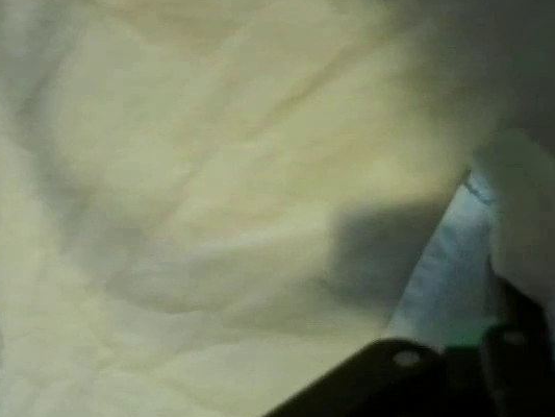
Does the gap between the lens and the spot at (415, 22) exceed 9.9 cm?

yep

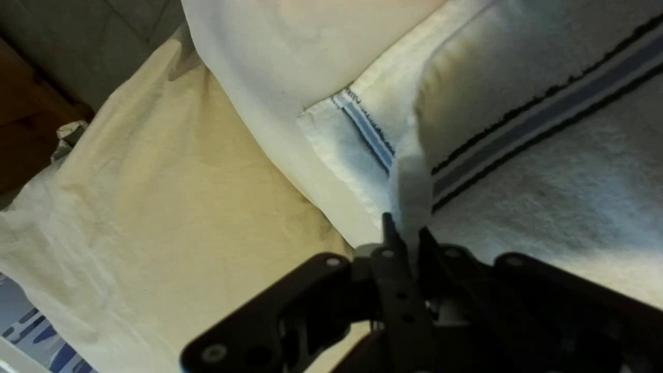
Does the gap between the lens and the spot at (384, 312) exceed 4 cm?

yep

